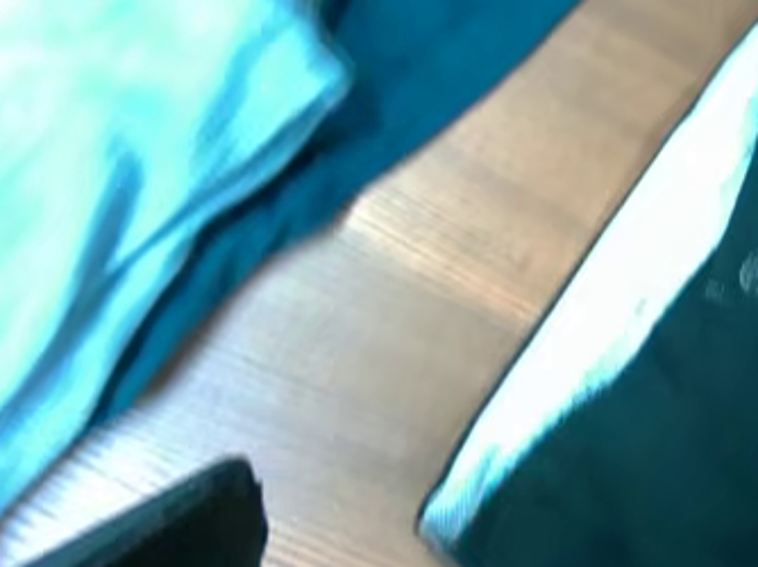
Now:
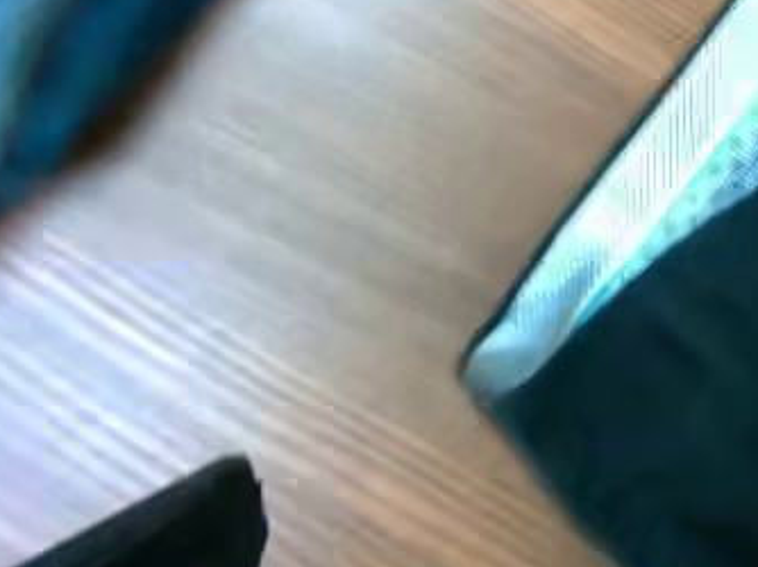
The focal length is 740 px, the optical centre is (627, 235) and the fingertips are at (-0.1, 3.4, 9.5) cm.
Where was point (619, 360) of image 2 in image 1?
[518, 511]
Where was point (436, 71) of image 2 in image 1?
[384, 327]
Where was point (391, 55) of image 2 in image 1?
[353, 319]
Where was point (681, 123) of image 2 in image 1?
[548, 349]
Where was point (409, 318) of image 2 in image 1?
[376, 494]
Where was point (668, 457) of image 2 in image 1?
out of view
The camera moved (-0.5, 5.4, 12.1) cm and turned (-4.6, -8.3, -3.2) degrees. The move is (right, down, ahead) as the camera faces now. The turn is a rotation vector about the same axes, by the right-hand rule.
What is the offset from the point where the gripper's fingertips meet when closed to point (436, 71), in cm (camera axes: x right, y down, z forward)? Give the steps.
Match in image 1: (384, 327)
Lens distortion: small
Without the rotation = (384, 327) rotated by (4.6, 8.3, 3.2) degrees = (496, 255)
Parallax in y = 255 − 71 = 184 px
Pixels from centre = 255 − 235 = 20 px
Depth = (focal length × move down − pixels from centre × move ahead) / parallax = (740 × 5.4 − 20 × 12.1) / 184 = (3996 − 242) / 184 = 3754 / 184 = 20.4 cm
Right of the camera = (x − centre x) × depth / focal length = (436 − 627) × 20.4 / 740 = -5.3 cm
Down from the camera = (y − centre y) × depth / focal length = (71 − 235) × 20.4 / 740 = -4.5 cm
From the fingertips = (right, down, depth) − fingertips = (-5.3, -4.5, 20.4) − (-0.1, 3.4, 9.5) = (-5.2, -7.9, 10.9) cm
Would closing now pinch that exact spot? no
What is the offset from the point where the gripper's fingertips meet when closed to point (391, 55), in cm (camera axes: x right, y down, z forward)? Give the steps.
Match in image 1: (353, 319)
Lens distortion: small
Without the rotation = (353, 319) rotated by (4.6, 8.3, 3.2) degrees = (468, 245)
Parallax in y = 245 − 55 = 190 px
Pixels from centre = 245 − 235 = 10 px
Depth = (focal length × move down − pixels from centre × move ahead) / parallax = (740 × 5.4 − 10 × 12.1) / 190 = (3996 − 121) / 190 = 3875 / 190 = 20.4 cm
Right of the camera = (x − centre x) × depth / focal length = (391 − 627) × 20.4 / 740 = -6.5 cm
Down from the camera = (y − centre y) × depth / focal length = (55 − 235) × 20.4 / 740 = -5.0 cm
From the fingertips = (right, down, depth) − fingertips = (-6.5, -5.0, 20.4) − (-0.1, 3.4, 9.5) = (-6.4, -8.4, 10.9) cm
Would closing now pinch that exact spot? no
